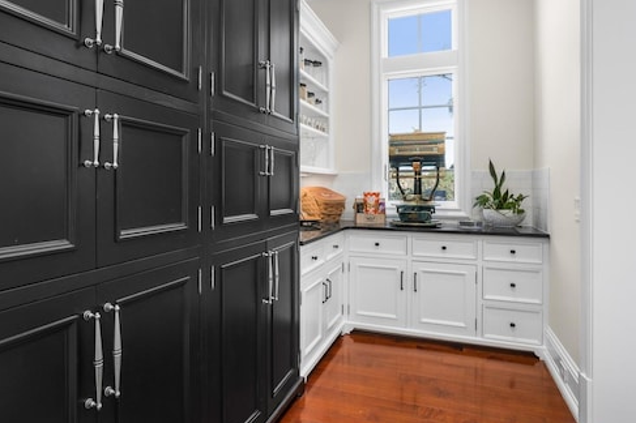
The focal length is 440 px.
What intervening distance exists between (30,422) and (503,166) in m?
3.71

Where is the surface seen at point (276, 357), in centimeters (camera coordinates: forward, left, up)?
(217, 21, -71)

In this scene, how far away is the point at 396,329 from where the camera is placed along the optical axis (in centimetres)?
353

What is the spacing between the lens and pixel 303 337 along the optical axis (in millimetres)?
2670

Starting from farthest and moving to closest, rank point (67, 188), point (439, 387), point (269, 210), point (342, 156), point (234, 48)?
point (342, 156) > point (439, 387) > point (269, 210) > point (234, 48) > point (67, 188)

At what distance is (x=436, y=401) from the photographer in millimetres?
2541

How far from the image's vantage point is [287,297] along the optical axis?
2.30 metres

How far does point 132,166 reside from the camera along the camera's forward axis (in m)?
1.17

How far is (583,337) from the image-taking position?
7.48ft

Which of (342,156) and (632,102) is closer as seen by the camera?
(632,102)

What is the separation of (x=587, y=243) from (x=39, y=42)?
2.35 m

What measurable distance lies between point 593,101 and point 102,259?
7.29 feet

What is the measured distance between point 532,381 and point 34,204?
292cm

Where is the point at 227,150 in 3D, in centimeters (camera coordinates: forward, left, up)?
(167, 35, 24)

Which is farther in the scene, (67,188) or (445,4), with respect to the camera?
(445,4)

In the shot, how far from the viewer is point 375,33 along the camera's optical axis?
407 centimetres

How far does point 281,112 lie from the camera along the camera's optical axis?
87.5 inches

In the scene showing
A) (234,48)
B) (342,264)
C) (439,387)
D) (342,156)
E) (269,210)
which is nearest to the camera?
(234,48)

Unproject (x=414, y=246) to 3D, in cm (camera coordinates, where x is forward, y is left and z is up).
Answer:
(345, -74, -26)

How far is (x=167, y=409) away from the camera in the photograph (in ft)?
4.40

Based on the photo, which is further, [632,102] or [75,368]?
[632,102]

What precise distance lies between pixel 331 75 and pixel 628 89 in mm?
2535

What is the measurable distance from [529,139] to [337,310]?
212cm
